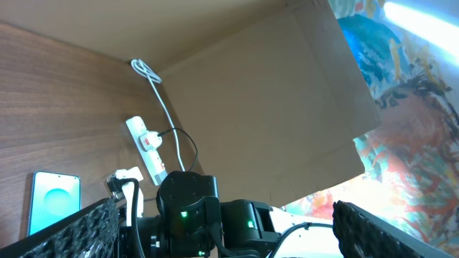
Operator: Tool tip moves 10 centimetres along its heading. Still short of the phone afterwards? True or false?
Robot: true
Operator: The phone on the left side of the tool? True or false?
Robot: true
